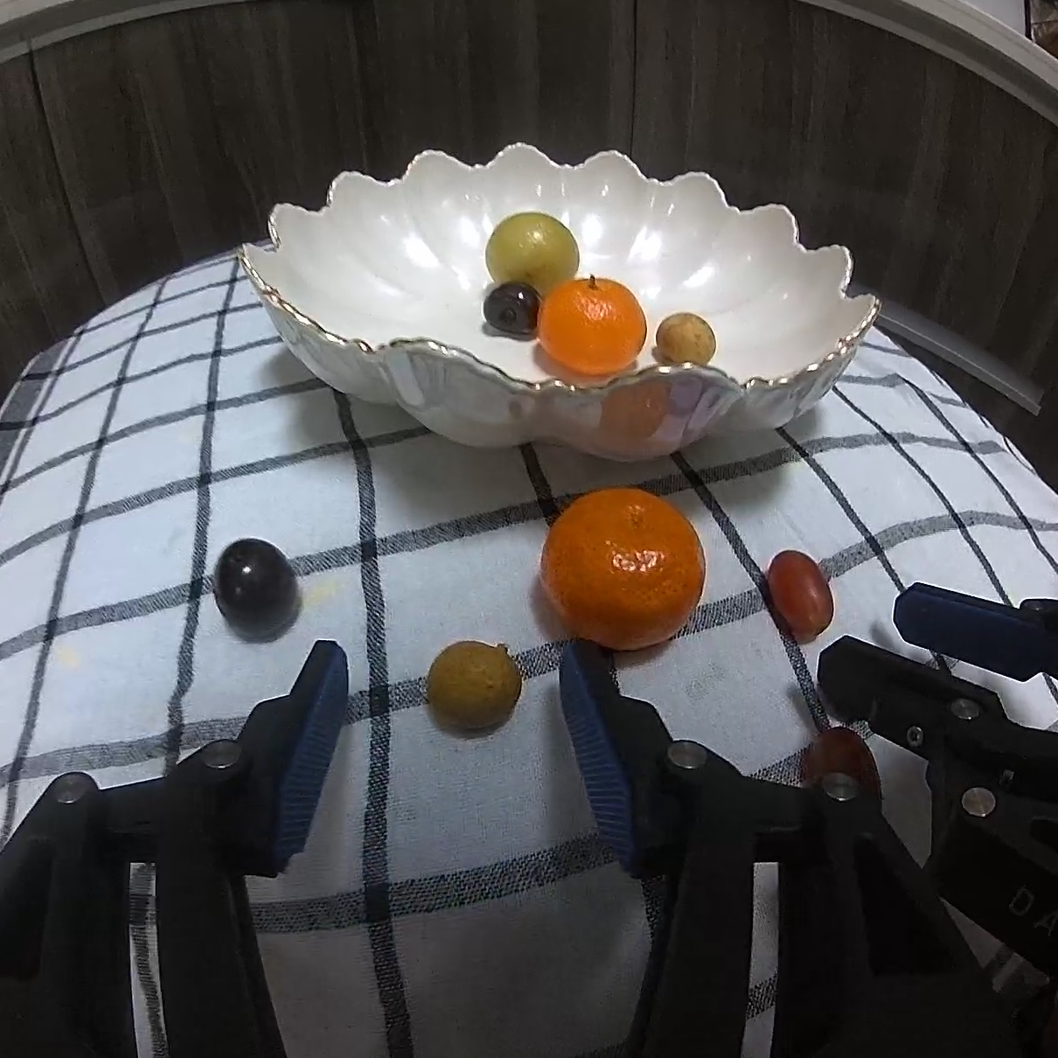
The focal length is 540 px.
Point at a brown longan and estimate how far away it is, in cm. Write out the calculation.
Position in the image: (475, 689)
Edge pixels: (426, 688), (522, 688)
Apparent size = 522 - 426 = 96 px
Real size: about 2.3 cm
Depth = focal length * real size / apparent size = 540 * 2.3 / 96 = 12.9 cm
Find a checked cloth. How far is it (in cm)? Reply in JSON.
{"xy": [110, 534], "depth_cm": 17.8}
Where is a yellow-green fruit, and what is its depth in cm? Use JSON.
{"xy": [532, 247], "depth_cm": 23.1}
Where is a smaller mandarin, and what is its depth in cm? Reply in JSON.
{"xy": [593, 326], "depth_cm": 19.7}
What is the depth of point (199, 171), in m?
0.449
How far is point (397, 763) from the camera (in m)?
0.123
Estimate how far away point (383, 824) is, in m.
0.111
